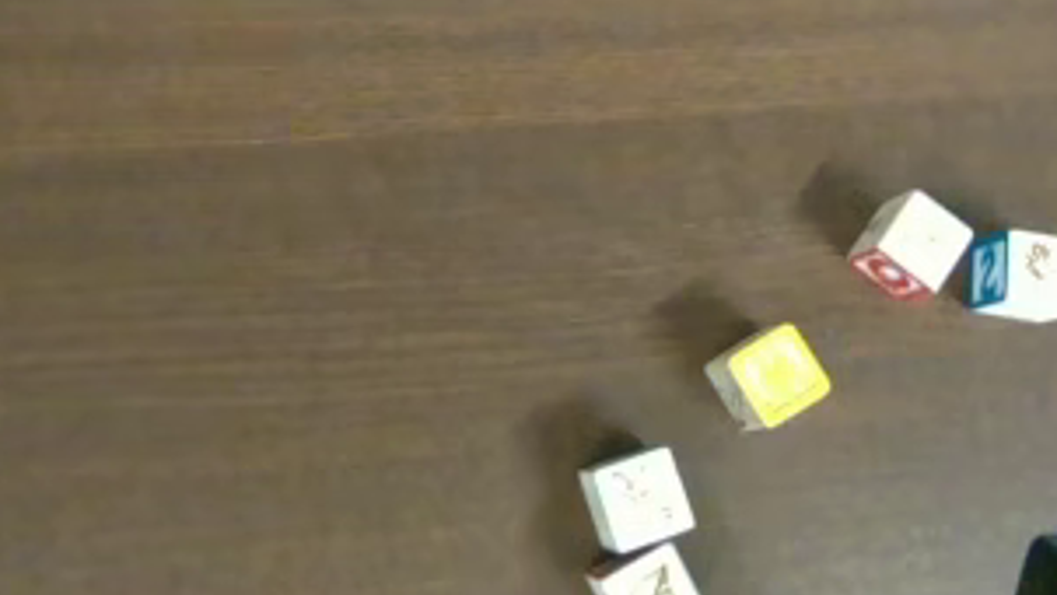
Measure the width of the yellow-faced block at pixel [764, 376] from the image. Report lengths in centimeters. around 3.6 centimeters
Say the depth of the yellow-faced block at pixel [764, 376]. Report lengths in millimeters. around 432 millimeters
